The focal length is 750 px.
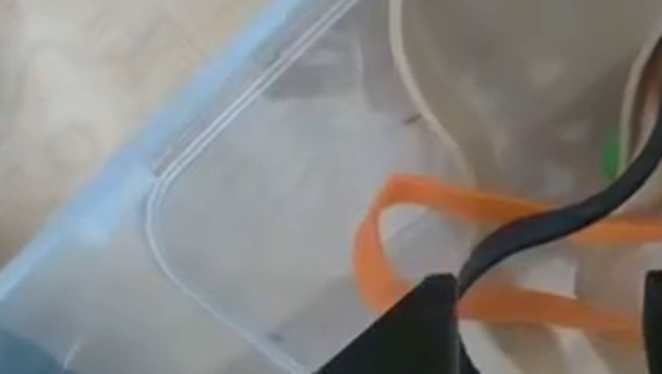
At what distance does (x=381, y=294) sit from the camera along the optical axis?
16.0 centimetres

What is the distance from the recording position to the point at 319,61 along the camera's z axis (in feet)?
0.472

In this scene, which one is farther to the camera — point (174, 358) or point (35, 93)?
point (174, 358)

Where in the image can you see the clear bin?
[231, 181]

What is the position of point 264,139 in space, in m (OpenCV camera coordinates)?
(-0.012, -0.010, 0.154)

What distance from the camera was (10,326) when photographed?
182 millimetres

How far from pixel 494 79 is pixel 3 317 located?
0.120 m

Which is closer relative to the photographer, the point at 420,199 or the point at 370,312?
the point at 420,199

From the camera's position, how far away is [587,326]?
14.2 cm

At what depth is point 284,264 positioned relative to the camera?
0.168 metres

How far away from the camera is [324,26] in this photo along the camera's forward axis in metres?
0.141

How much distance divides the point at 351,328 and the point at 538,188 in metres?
0.055

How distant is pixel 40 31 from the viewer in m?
0.150

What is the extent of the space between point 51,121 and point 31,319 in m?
0.051

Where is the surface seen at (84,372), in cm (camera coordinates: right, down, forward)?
(-5.6, 4.3, 19.0)

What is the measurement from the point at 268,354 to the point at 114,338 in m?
0.035

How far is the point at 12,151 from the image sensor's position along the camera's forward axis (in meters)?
0.164
